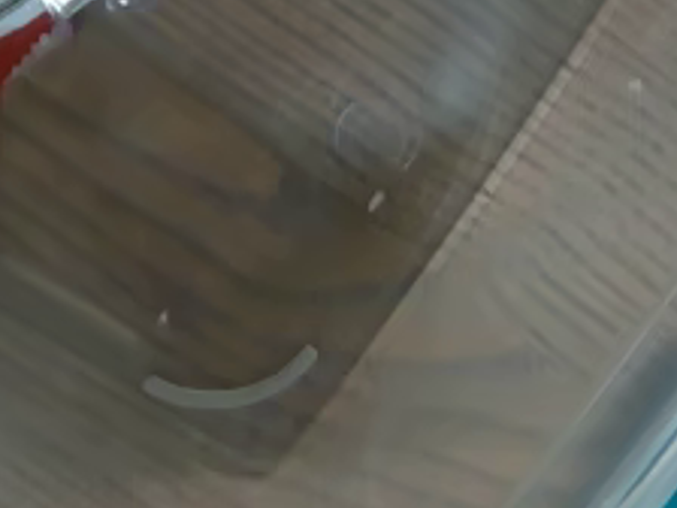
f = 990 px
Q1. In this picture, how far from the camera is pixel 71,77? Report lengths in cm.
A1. Its depth is about 20.2 centimeters.

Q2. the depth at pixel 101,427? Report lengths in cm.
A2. 21.6 centimeters or so.

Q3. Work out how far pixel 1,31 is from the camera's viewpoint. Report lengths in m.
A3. About 0.191 meters from the camera.

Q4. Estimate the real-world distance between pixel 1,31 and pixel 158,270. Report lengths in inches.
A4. It comes to 2.4 inches.

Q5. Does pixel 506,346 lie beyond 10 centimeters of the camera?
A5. Yes

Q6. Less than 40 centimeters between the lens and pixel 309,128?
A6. Yes

